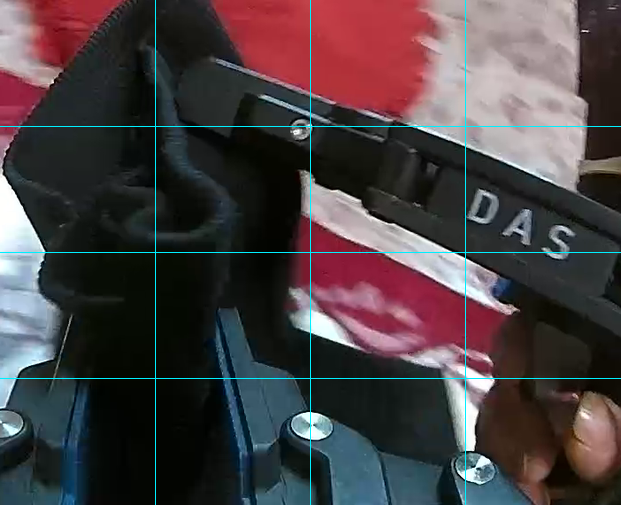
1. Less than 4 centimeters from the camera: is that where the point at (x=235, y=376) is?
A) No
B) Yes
A
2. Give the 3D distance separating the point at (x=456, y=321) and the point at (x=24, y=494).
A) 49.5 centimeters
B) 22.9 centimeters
A
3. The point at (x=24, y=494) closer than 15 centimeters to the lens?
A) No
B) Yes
B
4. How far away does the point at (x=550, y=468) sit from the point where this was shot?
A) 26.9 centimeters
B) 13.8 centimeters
B
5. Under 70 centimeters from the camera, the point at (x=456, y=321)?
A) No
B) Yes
B
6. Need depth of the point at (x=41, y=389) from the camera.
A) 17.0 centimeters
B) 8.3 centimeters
B
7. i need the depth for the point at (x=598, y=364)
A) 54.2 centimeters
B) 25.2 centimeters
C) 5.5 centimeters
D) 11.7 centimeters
D
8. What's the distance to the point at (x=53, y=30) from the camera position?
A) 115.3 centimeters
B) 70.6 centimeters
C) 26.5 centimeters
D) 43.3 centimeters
D
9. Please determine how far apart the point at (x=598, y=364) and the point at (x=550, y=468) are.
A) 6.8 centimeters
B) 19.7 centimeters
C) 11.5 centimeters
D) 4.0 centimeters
D
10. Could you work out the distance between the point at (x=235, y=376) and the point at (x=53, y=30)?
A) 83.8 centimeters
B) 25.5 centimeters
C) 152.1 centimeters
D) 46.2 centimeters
D
